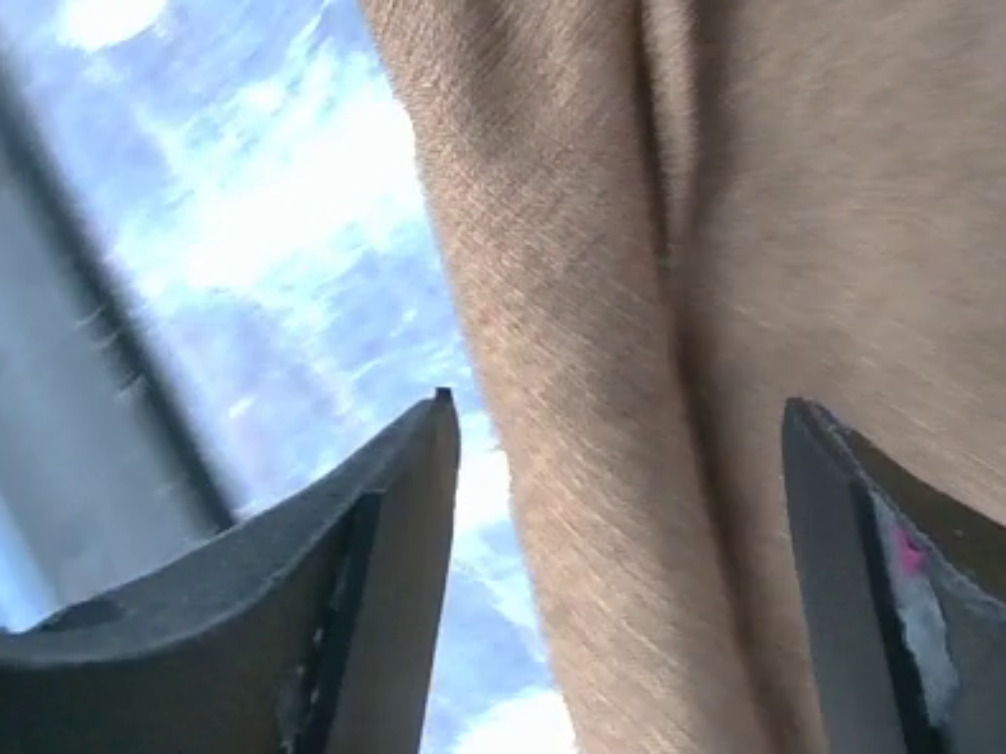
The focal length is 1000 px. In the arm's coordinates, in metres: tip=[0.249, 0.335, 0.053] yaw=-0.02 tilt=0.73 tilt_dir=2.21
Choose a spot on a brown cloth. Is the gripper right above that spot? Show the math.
Brown cloth: at (956, 62)
Going straight down, the gripper lands at: (736, 333)
Offset right in the image ≈ 0.036 m
Offset up in the image ≈ 0.052 m
Image right, in the arm's axes = (cos(yaw), sin(yaw)) = (cos(-0.02), sin(-0.02)) = (1.000, -0.020)
Image up, in the arm's axes = (-sin(yaw), cos(yaw)) = (0.020, 1.000)
Move = offset right × image right + offset up × image up = 0.036 × (1.000, -0.020) + 0.052 × (0.020, 1.000) = (0.037, 0.051) m
Goal = tip + move = (0.249, 0.335) + (0.037, 0.051) = (0.286, 0.386) m
Length of the move = √(0.037² + 0.051²) = 0.063 m
Lined up (within 0.02 m)? 0.063 ≥ 0.02, so no
